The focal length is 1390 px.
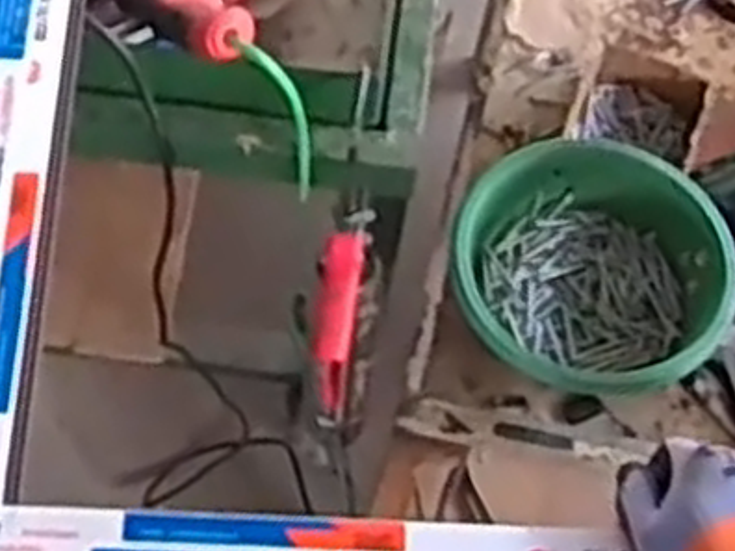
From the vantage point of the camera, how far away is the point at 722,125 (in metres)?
1.251

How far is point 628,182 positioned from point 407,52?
0.718 ft

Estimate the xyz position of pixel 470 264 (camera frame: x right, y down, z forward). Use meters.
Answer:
(0.084, -0.009, 1.140)

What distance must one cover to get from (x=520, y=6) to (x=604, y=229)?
9.71 inches

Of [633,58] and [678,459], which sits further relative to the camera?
[633,58]

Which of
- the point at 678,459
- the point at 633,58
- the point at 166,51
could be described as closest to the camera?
the point at 678,459

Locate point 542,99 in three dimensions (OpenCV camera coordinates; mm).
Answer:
(160, -161, 1281)

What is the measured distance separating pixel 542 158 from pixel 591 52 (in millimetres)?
155

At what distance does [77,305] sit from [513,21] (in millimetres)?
612

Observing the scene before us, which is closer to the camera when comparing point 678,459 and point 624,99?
point 678,459

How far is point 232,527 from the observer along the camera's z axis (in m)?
0.760

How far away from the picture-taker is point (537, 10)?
1.323 m

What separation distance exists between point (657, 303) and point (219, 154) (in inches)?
15.33

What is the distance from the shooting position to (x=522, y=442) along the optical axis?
1117 mm

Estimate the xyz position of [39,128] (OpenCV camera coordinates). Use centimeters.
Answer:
(-20.8, -9.3, 88.3)

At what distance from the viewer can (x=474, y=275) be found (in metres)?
1.137

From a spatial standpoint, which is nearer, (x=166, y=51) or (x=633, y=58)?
(x=166, y=51)

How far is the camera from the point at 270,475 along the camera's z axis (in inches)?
65.54

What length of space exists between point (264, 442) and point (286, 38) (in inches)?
23.39

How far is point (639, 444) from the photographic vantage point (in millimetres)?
1133

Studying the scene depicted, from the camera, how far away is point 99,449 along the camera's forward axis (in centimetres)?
170.6

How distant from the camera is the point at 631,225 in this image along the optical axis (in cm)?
120.9

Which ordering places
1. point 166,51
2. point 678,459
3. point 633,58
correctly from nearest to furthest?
point 678,459, point 166,51, point 633,58
